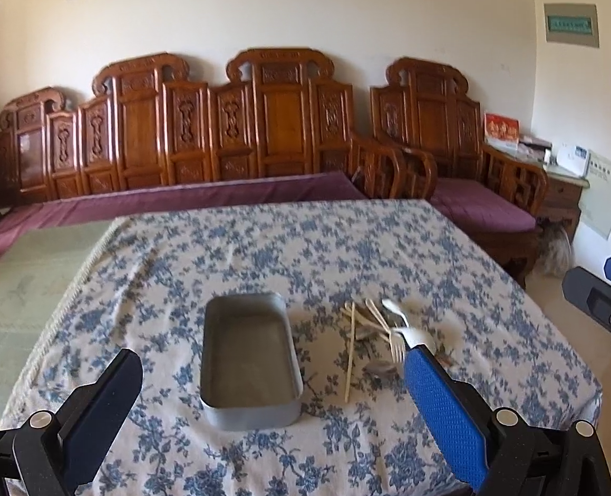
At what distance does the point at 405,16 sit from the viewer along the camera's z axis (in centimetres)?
137.9

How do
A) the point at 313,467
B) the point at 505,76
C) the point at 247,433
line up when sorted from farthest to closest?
the point at 505,76 > the point at 247,433 > the point at 313,467

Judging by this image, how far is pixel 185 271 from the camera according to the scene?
640 millimetres

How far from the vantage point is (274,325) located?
1.688 ft

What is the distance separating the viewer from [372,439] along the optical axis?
0.34 meters

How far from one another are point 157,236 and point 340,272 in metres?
0.47

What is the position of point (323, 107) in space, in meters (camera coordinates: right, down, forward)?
(0.099, -0.693, 1.496)

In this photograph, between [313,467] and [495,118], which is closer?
[313,467]

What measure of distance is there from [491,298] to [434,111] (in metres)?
1.34

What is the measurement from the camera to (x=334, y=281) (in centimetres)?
63.2

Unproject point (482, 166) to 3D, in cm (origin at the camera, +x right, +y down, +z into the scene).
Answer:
(103.4, -47.2, 164.7)

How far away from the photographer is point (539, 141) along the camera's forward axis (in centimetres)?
162.2

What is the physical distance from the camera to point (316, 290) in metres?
0.60

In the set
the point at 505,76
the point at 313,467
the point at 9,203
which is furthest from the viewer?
the point at 505,76

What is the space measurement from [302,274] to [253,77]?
1.18 metres

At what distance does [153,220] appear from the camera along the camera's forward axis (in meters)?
0.85

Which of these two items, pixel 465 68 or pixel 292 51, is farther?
pixel 465 68

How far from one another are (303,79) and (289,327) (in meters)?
1.36

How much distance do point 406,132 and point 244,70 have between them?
884 mm

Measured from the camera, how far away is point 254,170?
5.027 feet

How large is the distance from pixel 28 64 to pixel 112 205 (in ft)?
3.63

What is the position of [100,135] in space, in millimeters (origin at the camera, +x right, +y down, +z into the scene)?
(-1024, -591, 1341)

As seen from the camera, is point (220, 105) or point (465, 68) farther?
point (465, 68)
